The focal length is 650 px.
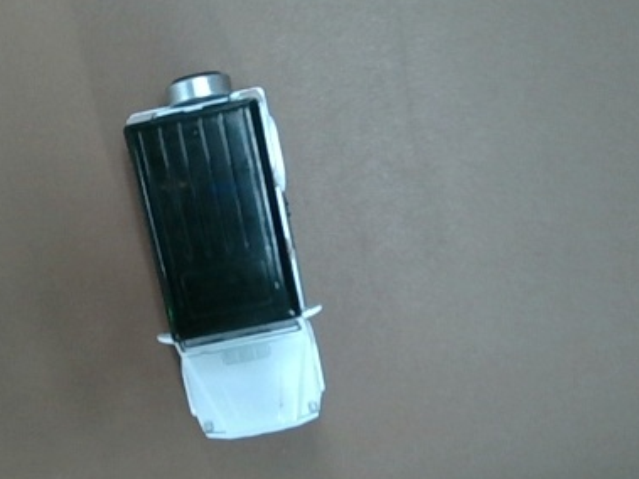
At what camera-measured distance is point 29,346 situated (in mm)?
247

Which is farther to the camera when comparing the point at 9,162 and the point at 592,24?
the point at 592,24

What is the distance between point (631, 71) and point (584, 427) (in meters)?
0.14

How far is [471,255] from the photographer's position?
0.27 m

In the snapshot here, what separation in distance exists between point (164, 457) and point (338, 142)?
0.478 feet

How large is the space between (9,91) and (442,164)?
6.57 inches

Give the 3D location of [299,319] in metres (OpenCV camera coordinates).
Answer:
(-0.007, 0.027, 0.222)

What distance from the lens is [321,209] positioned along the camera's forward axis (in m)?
0.26

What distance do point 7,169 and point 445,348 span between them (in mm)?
186

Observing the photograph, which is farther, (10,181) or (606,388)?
(606,388)

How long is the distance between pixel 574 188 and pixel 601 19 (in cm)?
6.2

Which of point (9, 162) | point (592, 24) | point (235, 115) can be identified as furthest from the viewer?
point (592, 24)

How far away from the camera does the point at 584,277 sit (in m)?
0.27

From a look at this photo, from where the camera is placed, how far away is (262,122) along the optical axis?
0.21m

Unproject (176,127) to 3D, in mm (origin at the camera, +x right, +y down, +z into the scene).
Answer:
(-45, -35, 204)

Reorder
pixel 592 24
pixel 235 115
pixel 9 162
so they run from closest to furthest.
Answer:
pixel 235 115
pixel 9 162
pixel 592 24

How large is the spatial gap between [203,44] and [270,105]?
0.03 meters

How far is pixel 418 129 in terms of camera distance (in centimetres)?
25.8

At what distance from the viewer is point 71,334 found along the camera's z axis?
0.818 feet

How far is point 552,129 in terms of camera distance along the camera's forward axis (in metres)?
0.26

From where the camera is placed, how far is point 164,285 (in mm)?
212

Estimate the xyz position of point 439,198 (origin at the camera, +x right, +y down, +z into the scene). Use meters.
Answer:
(0.045, -0.016, 0.262)

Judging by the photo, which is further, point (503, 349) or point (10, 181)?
point (503, 349)
